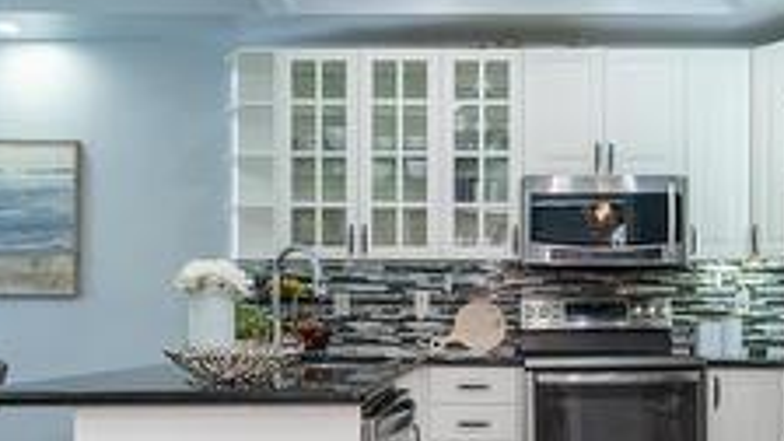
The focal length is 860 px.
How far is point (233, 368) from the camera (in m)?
1.930
